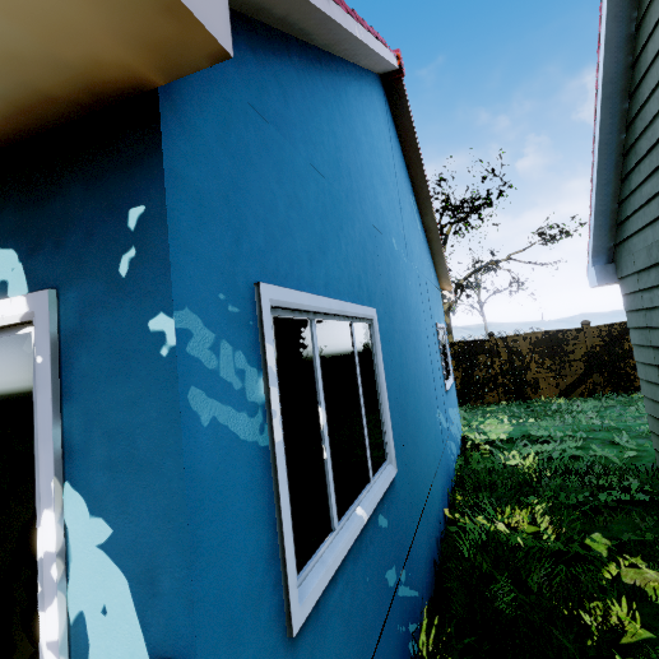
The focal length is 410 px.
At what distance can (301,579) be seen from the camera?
6.10ft

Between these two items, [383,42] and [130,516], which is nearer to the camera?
[130,516]

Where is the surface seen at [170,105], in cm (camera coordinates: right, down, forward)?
(-55, -78, 137)

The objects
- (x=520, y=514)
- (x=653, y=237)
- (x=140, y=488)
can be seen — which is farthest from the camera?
(x=520, y=514)

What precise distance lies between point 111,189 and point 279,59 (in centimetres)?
154

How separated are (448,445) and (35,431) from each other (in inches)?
269

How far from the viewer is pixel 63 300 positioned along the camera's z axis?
1.46 metres

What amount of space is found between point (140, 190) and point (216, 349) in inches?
23.2

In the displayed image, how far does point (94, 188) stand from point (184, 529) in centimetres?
116

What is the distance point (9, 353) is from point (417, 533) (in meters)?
3.73

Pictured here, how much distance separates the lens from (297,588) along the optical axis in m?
1.82

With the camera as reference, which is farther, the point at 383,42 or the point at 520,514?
the point at 520,514

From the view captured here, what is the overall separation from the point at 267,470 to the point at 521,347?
47.9ft

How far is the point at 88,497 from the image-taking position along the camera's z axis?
140cm

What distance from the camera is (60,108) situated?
1.38 meters

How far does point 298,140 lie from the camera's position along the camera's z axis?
2458mm

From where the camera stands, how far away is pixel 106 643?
1.36 m

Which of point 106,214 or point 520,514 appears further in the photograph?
point 520,514

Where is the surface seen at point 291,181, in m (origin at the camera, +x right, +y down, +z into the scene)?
(-0.21, -0.85, 2.27)

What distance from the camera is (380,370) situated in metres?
3.52

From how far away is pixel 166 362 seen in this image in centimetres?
130

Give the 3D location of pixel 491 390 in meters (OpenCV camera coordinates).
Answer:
(5.90, 2.17, 14.81)

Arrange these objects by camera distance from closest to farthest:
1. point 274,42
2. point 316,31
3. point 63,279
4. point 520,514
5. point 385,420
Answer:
point 63,279 < point 274,42 < point 316,31 < point 385,420 < point 520,514
